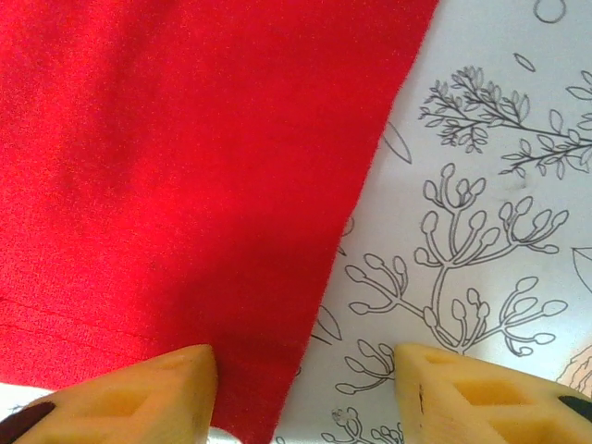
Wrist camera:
The distance from the camera to point (379, 141) is 8 centimetres.
The distance from the camera to point (560, 367) is 9 centimetres.
The distance from the camera to point (219, 289) is 9 centimetres.
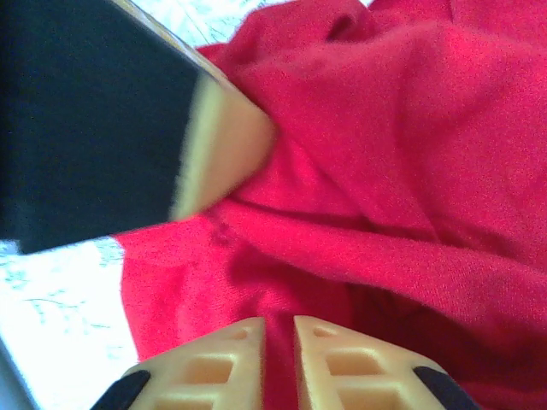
The distance from the camera to point (371, 256) is 10 centimetres.
The distance from the camera to point (373, 349) is 7 centimetres.
The distance from the camera to point (138, 176) is 7 centimetres.
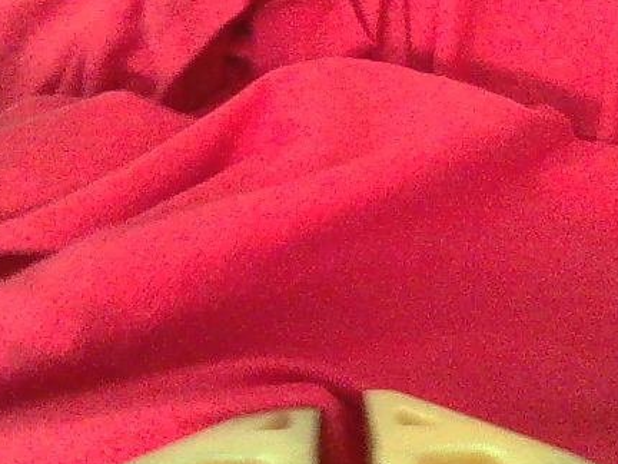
The distance from the camera to point (468, 68) is 21 centimetres.
The distance from the camera to point (535, 23) is 21 centimetres.
The distance from the camera to point (303, 441) is 7 centimetres.
